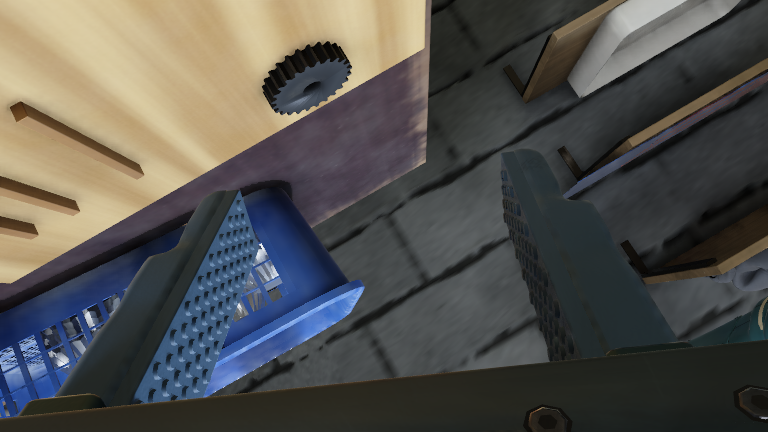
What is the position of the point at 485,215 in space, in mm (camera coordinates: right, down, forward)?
(248, -1, 1369)

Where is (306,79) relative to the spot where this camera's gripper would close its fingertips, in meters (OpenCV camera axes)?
(-0.041, -0.074, 0.166)

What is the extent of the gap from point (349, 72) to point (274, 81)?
50 millimetres

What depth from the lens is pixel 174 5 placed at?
230mm

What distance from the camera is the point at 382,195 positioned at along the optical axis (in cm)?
139.7

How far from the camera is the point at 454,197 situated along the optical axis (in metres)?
1.382

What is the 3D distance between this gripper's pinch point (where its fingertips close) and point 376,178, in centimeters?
52.9

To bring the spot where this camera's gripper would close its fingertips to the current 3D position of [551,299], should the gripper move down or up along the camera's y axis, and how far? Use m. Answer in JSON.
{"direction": "down", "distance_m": 0.018}

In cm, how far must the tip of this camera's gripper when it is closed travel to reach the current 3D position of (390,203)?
124.0

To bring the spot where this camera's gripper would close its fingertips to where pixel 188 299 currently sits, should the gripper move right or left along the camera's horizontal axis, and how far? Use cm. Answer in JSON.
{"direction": "left", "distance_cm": 3.6}

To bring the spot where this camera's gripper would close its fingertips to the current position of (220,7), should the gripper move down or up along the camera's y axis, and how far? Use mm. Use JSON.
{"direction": "up", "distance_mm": 88}

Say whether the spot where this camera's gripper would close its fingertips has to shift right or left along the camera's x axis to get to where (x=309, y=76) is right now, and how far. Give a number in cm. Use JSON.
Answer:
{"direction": "left", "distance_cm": 3.9}

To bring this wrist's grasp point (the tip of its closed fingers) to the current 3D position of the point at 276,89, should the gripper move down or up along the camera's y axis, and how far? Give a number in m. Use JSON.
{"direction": "up", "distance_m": 0.068}

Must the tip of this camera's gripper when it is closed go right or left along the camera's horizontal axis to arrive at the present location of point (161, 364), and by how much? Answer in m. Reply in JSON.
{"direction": "left", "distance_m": 0.036}

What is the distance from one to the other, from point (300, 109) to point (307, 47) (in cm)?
4.9

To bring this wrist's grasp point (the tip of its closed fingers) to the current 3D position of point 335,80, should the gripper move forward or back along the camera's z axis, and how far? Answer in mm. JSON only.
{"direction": "forward", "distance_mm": 186}

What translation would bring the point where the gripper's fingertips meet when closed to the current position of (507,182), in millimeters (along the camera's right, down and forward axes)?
(33, -5, -15)

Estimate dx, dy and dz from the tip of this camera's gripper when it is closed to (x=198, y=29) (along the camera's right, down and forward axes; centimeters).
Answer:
(-8.0, -8.0, 9.8)

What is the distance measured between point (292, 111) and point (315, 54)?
0.158ft

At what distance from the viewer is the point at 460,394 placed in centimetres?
6.2
